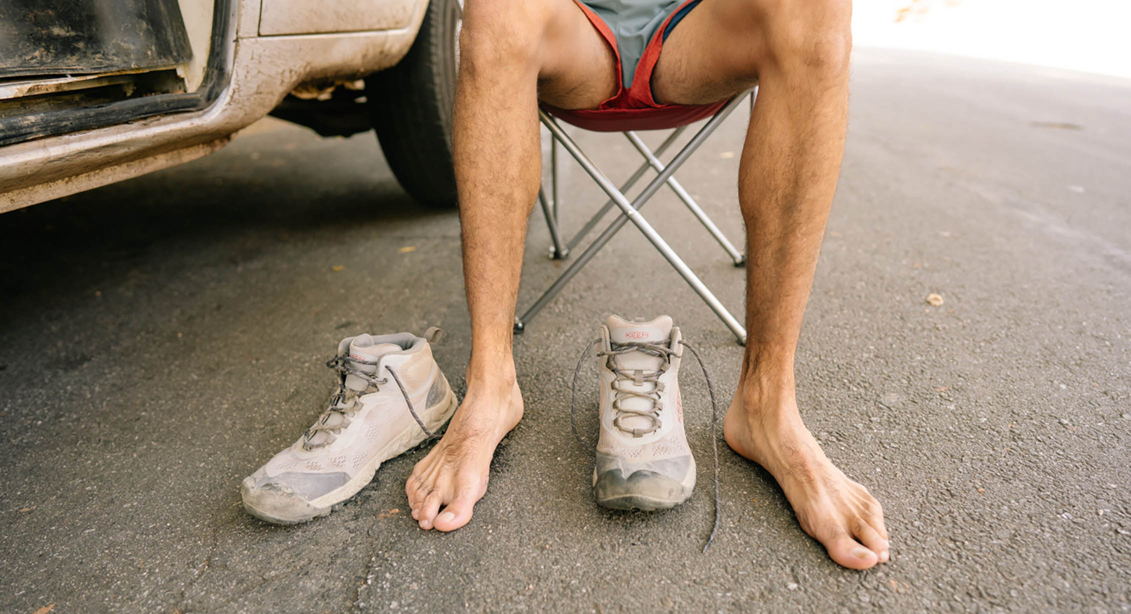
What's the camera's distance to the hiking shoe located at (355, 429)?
87.8 centimeters
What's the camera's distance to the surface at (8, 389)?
109.4 centimeters
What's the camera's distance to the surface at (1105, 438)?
91.9 centimeters
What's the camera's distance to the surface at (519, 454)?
92.2 centimeters
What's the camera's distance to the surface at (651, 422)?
86.2 centimeters
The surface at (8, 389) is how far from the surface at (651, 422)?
90.7 centimeters
